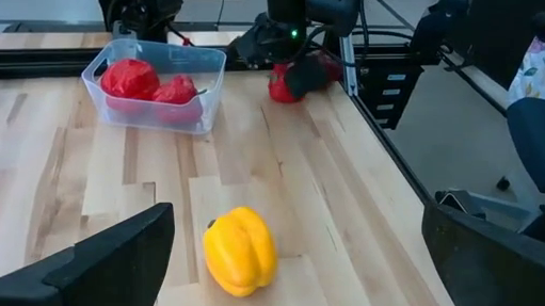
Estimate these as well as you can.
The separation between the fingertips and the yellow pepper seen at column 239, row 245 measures 24 centimeters.
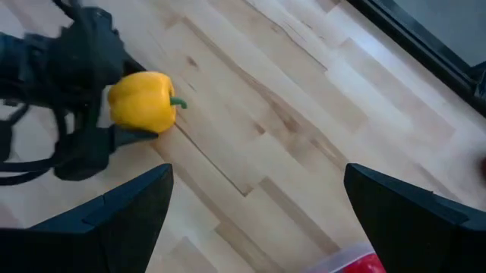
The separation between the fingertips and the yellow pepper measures 22 centimeters.
